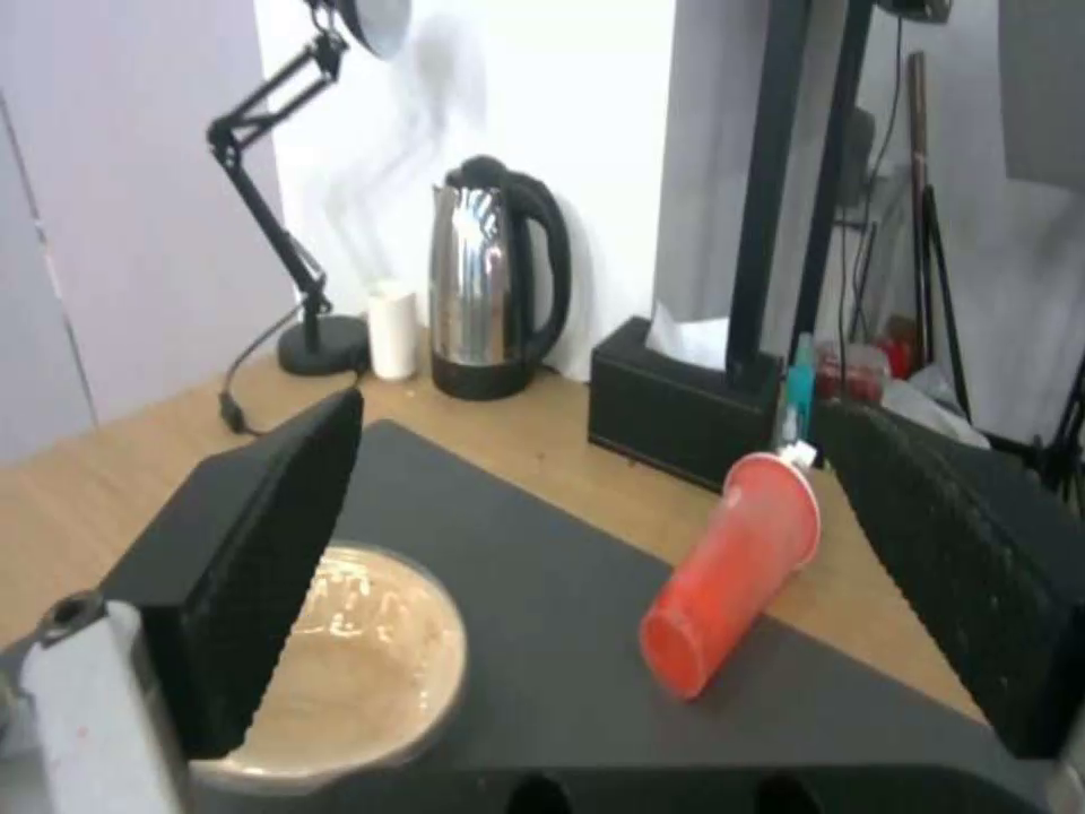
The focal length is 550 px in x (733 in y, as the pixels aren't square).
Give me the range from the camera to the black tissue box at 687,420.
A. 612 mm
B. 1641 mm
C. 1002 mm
A.
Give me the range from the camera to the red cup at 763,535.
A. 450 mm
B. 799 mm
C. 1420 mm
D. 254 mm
A.
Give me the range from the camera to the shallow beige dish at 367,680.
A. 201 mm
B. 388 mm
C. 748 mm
B.
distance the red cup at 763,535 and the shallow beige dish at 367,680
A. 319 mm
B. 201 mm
A.
